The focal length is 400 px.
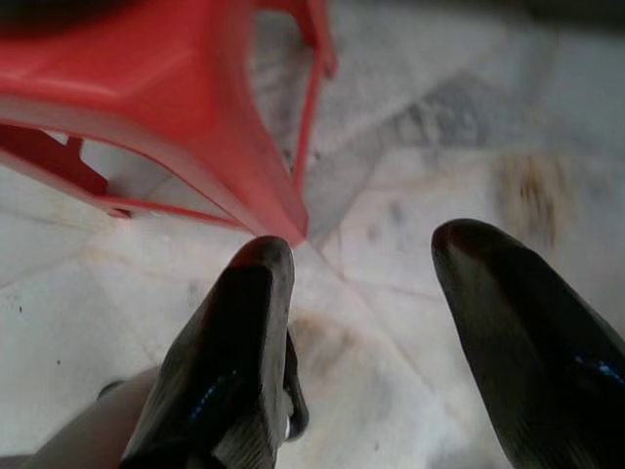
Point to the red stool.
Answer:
(195, 107)

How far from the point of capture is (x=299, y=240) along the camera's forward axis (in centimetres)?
61.6

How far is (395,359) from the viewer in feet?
1.98

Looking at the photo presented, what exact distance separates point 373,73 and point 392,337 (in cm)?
42.2

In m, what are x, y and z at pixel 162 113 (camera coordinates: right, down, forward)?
(-0.078, -0.060, 0.206)

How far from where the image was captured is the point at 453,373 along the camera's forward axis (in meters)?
0.60

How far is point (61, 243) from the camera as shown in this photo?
0.62 meters

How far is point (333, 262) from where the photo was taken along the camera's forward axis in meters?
0.64

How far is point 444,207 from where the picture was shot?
0.64 metres

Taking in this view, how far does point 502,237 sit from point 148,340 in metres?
0.64

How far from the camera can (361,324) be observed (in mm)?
618

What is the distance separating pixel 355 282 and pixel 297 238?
0.12 metres

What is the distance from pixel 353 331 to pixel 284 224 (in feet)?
0.77

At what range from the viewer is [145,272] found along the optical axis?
24.57 inches

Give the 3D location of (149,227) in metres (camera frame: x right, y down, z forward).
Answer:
(-0.259, -0.002, 0.628)
